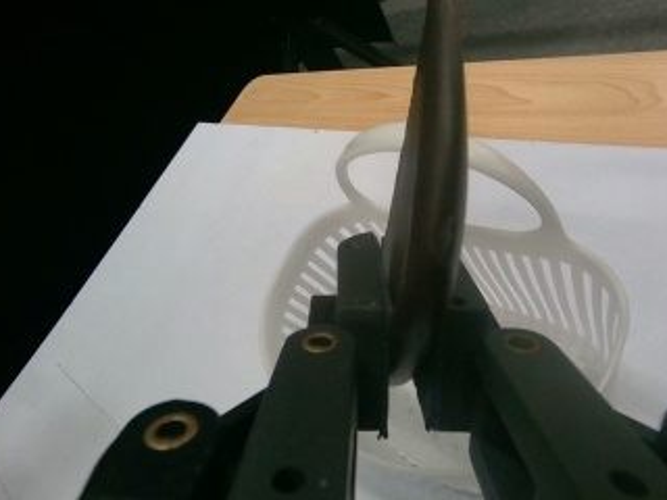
(1) Compute the depth of the white slotted plastic basket at (x=553, y=290) in camera coordinates. Measure in cm. Round it. Don't use digits.
Solution: Eighteen centimetres
(2) Compute the depth of the dark flat spatula-like utensil at (x=436, y=157) in camera coordinates. Measure in cm. Round it. Don't use digits.
Solution: Seven centimetres
(3) Compute the depth of pixel (x=194, y=301) in camera coordinates. Measure in cm. Round it. Don't use digits.
Solution: Thirty-eight centimetres
(4) Compute the depth of pixel (x=30, y=428) in camera coordinates. Measure in cm. Round it. Don't use digits.
Solution: Forty-one centimetres
(5) Compute the depth of pixel (x=430, y=117) in camera coordinates. Measure in cm. Round it. Don't use digits.
Solution: Seven centimetres
